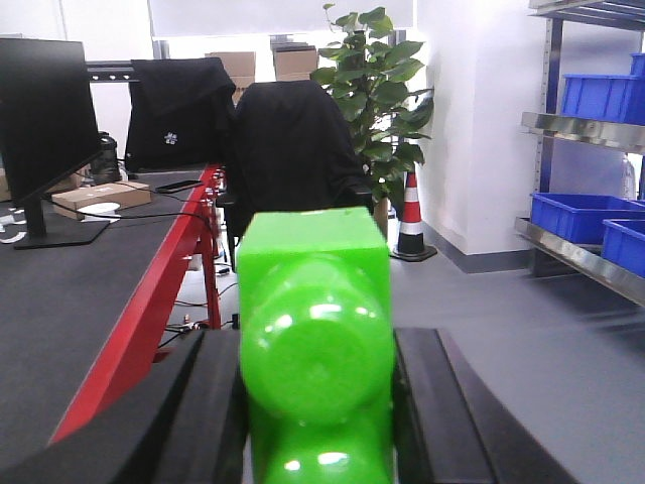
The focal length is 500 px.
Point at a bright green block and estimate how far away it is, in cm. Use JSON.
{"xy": [316, 352], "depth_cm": 8.5}
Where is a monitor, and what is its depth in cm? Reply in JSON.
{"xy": [47, 120], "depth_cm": 113.9}
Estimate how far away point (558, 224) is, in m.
2.206
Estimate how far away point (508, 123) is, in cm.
245.7
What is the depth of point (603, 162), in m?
2.585
